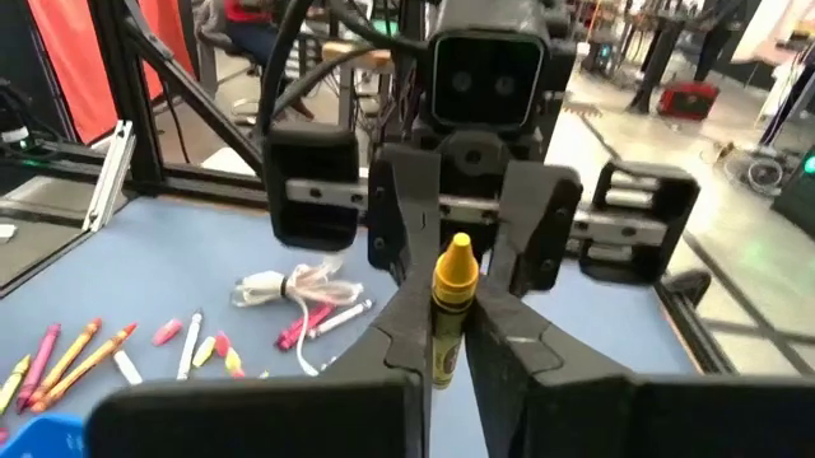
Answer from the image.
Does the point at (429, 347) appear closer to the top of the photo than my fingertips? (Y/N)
N.
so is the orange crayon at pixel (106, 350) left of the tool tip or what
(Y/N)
Y.
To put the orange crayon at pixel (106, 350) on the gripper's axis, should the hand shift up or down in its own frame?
You'd move down.
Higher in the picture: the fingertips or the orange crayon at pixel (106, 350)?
The fingertips are higher in the picture.
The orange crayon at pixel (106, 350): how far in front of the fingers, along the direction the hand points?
That'd be 20.2 cm.
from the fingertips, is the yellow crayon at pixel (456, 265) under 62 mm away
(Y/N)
Y.
